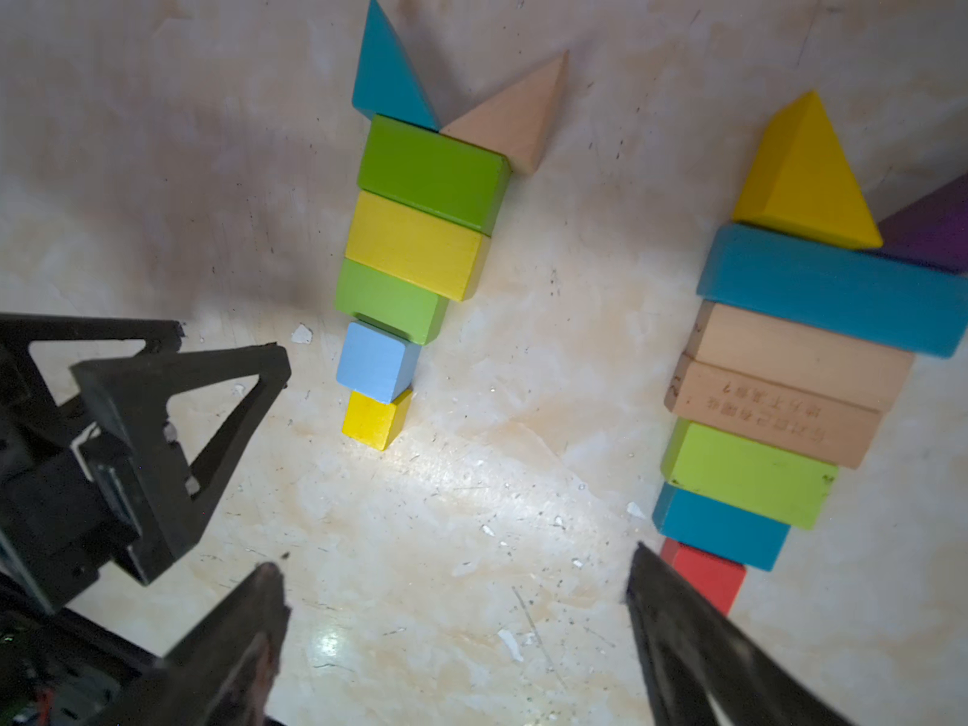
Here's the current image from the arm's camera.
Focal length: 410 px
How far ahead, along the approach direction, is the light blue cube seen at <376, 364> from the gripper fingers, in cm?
10.9

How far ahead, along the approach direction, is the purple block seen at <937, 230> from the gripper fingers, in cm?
8.4

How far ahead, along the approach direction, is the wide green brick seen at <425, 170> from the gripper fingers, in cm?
12.8

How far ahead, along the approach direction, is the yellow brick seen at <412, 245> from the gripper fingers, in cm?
12.1

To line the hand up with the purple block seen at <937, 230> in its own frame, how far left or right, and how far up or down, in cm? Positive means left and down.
(-16.8, -5.8)

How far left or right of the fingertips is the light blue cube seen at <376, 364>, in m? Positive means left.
0.040

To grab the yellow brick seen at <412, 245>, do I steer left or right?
left

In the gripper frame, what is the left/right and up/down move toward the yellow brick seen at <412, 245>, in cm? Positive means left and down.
(2.2, -4.5)

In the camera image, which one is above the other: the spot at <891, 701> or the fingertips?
the fingertips

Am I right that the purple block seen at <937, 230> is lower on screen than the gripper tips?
no

